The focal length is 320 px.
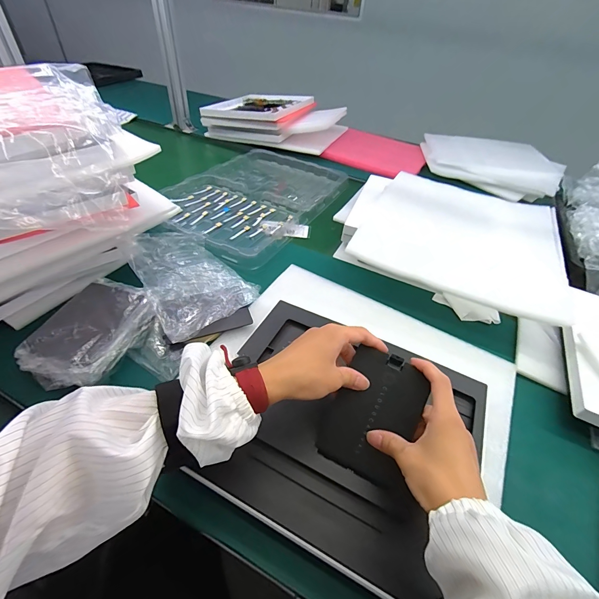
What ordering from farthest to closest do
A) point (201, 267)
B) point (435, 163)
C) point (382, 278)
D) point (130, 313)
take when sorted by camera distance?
point (435, 163) → point (382, 278) → point (201, 267) → point (130, 313)

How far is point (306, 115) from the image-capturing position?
101.9 cm

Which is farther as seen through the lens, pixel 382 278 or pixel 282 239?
pixel 282 239

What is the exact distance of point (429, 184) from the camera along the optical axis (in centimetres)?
70.0

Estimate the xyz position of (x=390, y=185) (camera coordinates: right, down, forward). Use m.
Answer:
(0.197, -0.248, 0.689)

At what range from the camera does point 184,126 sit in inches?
41.62

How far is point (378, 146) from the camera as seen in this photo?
41.14 inches

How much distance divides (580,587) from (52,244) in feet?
1.891

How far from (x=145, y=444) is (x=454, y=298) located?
49.5cm

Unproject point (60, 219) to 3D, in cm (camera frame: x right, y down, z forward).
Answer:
(-25.9, -8.7, 34.3)

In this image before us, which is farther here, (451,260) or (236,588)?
(236,588)

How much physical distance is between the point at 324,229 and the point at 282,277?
0.674 ft

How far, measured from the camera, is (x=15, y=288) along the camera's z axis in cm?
39.0

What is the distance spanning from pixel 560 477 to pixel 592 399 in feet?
0.330

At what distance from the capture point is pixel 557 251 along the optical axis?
53.8 centimetres

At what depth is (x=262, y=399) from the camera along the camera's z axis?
26.3 cm

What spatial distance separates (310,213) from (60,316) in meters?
0.508

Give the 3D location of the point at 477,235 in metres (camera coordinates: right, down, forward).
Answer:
(0.322, -0.115, 0.573)

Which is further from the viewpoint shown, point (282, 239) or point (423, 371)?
point (282, 239)

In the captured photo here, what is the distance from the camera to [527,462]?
0.363 m

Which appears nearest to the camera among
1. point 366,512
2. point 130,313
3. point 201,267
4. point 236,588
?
point 366,512

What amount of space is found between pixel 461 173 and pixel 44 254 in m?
0.955

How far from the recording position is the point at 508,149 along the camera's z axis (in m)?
0.944
